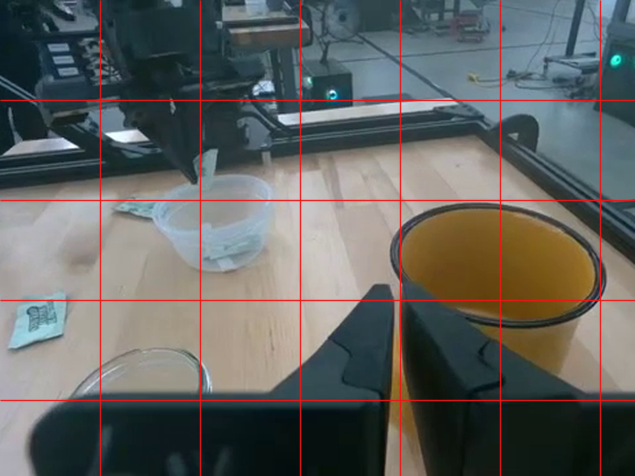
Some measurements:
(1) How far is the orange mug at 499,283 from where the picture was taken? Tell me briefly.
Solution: Around 0.275 m.
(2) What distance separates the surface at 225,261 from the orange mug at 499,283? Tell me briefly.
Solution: Looks like 0.227 m.
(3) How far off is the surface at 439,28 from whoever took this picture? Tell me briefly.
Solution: It's 4.544 m away.
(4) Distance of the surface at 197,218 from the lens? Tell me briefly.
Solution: Close to 0.425 m.
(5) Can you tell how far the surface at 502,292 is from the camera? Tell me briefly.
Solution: The camera is 0.276 m from the surface at 502,292.
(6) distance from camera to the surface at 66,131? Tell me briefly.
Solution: Roughly 0.549 m from the viewpoint.
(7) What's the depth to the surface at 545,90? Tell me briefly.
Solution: Somewhere near 3.476 m.
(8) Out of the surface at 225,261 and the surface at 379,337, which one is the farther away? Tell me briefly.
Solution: The surface at 225,261 is the farther one.
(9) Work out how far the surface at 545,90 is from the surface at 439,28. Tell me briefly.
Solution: Roughly 1.599 m.
